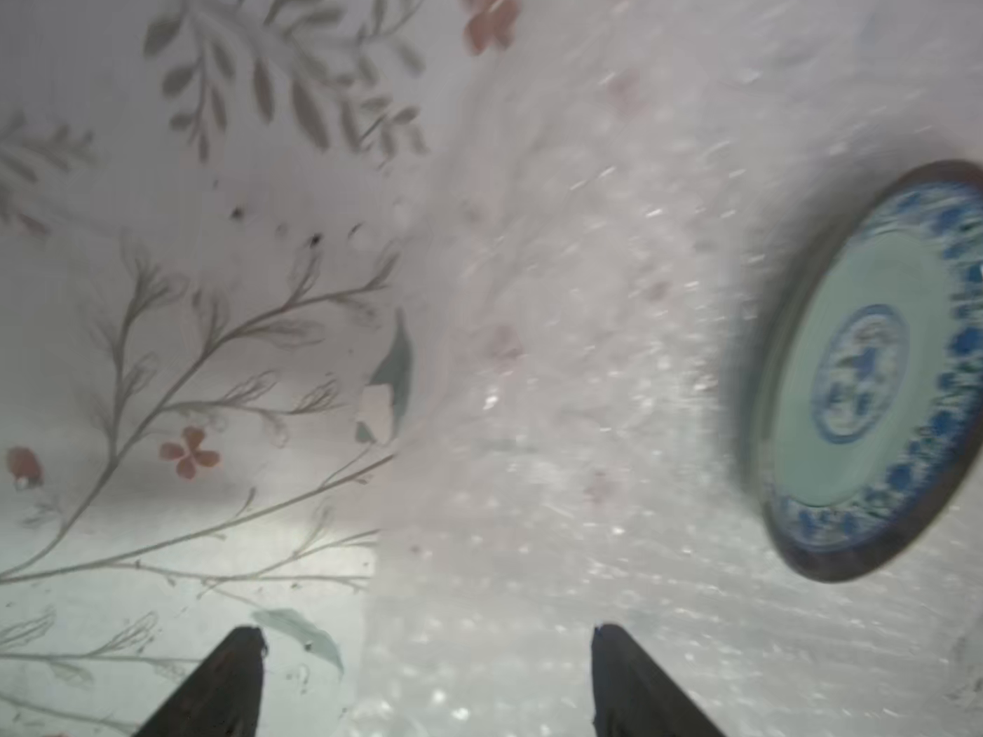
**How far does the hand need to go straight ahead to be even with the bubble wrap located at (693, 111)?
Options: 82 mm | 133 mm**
82 mm

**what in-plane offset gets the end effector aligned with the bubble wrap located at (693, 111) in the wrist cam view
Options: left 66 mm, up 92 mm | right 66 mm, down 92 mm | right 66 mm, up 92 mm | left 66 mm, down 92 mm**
right 66 mm, up 92 mm

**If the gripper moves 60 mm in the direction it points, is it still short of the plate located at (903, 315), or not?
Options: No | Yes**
Yes

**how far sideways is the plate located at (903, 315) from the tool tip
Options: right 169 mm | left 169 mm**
right 169 mm

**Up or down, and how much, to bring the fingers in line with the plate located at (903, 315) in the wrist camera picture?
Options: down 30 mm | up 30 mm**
up 30 mm

